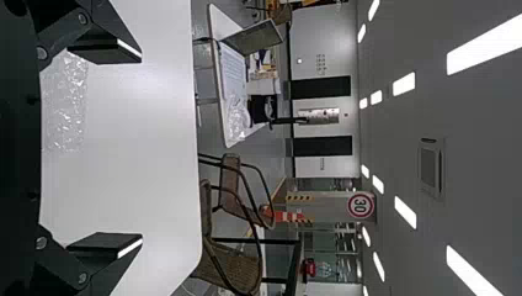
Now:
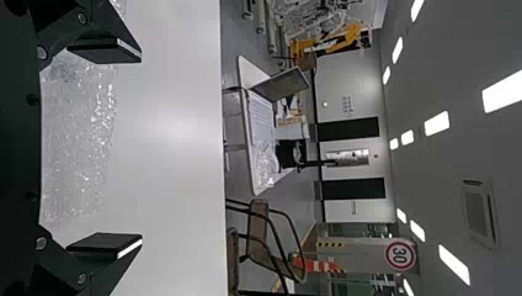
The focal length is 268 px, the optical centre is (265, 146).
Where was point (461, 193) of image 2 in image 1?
[418, 149]
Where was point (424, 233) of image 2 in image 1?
[383, 186]
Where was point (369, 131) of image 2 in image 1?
[341, 90]
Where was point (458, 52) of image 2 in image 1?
[430, 12]
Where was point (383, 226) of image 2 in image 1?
[348, 180]
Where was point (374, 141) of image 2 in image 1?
[345, 100]
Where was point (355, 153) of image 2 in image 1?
[326, 111]
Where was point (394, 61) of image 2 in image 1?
[370, 18]
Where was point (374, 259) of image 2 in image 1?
[338, 209]
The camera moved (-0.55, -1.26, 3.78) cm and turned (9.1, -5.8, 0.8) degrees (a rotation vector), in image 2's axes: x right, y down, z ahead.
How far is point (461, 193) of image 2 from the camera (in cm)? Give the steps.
Match in image 1: (418, 149)
Lens distortion: small
Corrected for the turn = (418, 149) rotated by (-9.1, 5.8, -0.8) degrees = (459, 191)
Parallax in x = 459 - 461 = -2 px, too small to triangulate
Depth: about 386.7 cm
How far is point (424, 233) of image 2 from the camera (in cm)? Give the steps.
Match in image 1: (383, 186)
Lens distortion: small
Corrected for the turn = (383, 186) rotated by (-9.1, 5.8, -0.8) degrees = (423, 232)
Parallax in x = 423 - 424 = -1 px, too small to triangulate
Depth: about 603.6 cm
